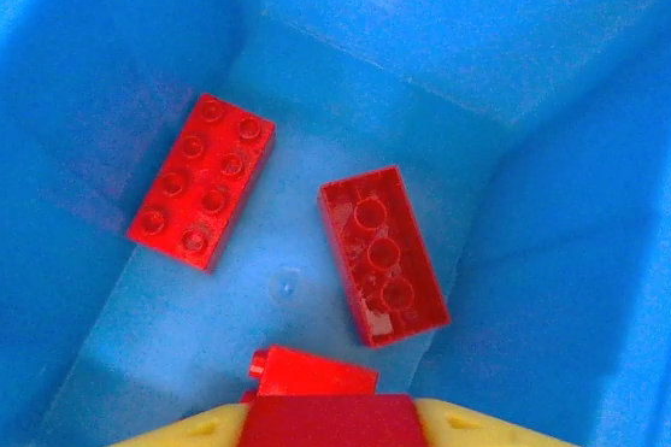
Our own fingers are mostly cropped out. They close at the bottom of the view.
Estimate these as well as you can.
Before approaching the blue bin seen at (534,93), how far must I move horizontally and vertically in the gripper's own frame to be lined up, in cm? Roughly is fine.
right by 8 centimeters, up by 5 centimeters
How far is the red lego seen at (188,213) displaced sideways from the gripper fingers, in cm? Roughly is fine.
left by 5 centimeters
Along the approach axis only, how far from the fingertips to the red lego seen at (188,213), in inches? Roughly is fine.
4 inches
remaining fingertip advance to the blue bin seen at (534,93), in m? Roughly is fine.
0.12 meters
